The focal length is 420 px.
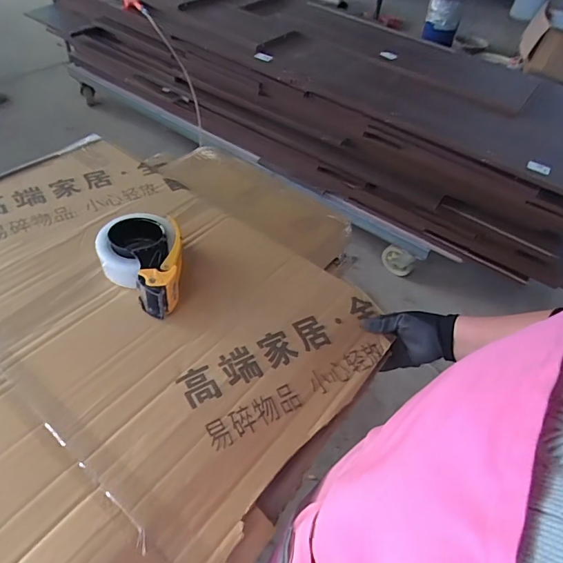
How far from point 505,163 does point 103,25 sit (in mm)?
1721

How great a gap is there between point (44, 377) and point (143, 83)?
1.69m

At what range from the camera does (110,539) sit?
41.1 cm

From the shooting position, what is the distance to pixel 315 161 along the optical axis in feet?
5.49

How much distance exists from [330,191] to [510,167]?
68.6 cm

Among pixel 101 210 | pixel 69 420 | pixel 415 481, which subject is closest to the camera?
pixel 415 481

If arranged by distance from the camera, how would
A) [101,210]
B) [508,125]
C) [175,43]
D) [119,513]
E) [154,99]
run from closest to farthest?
[119,513], [101,210], [508,125], [175,43], [154,99]

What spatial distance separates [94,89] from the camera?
223.9 centimetres

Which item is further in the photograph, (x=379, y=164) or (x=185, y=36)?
(x=185, y=36)

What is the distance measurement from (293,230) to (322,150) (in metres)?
0.87

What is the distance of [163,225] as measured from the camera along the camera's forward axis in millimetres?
632

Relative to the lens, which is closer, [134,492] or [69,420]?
[134,492]

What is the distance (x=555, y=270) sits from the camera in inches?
59.45

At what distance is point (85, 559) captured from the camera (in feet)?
1.31

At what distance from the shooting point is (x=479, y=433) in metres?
0.22

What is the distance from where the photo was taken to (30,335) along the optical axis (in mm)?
551

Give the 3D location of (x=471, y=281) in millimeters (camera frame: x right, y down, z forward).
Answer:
(837, 2, 1842)

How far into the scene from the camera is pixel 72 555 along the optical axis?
0.40 metres

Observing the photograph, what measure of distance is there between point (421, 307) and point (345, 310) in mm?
1341

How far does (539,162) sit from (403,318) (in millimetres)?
1055

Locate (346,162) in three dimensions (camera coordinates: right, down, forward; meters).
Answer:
(0.249, -0.459, 1.612)

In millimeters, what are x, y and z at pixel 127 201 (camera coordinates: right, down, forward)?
(-273, -142, 740)

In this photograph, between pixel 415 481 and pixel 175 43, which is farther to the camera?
pixel 175 43
